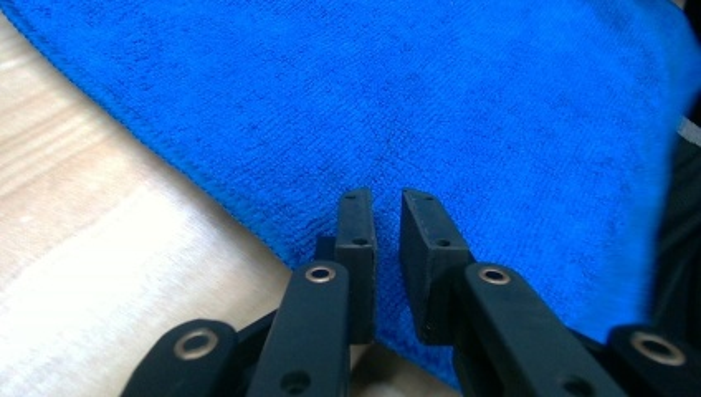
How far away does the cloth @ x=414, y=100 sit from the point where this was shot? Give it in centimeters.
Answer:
about 18.7 centimeters
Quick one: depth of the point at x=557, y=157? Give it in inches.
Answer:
about 7.7 inches
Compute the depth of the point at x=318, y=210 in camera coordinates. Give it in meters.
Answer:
about 0.139 meters
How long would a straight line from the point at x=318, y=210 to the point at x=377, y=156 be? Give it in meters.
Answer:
about 0.044 meters
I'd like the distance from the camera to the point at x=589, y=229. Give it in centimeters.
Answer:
about 18.0 centimeters
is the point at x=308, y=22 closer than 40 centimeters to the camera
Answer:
yes
